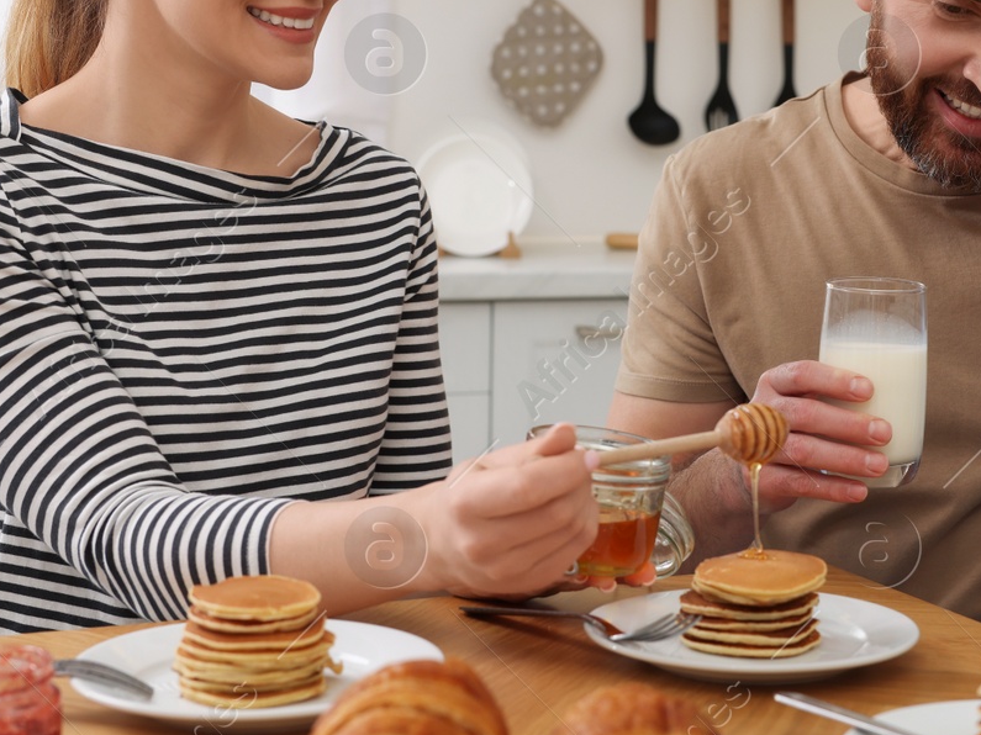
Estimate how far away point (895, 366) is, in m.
1.45
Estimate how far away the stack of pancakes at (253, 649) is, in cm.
101.8
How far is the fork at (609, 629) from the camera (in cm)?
118.1
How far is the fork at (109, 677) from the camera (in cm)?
104.1
